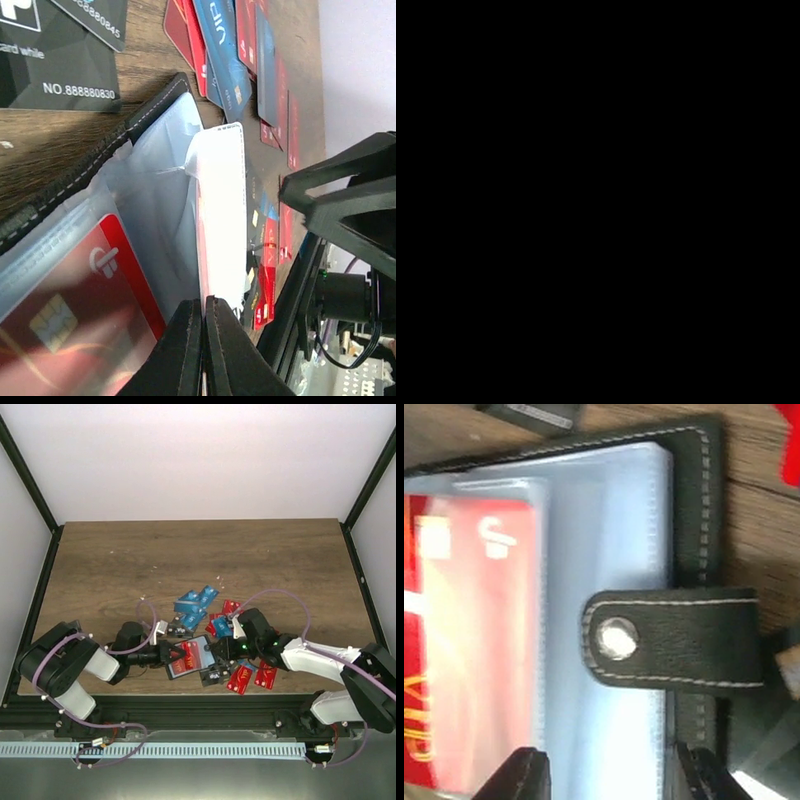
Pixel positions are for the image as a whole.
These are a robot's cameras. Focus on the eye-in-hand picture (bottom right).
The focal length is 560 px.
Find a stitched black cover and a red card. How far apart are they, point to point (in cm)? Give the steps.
Stitched black cover: pixel (702, 509), depth ≈ 12.9 cm
Red card: pixel (454, 652), depth ≈ 14.7 cm
Difference in the image plane ≈ 7.1 cm
Depth difference = 14.7 - 12.9 = 1.8 cm
Total distance = sqrt(difference in the image plane^2 + depth difference^2) = sqrt(7.1^2 + 1.8^2) = 7.3 cm
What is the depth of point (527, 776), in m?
0.081
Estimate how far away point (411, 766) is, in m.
0.159
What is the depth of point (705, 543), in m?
0.129
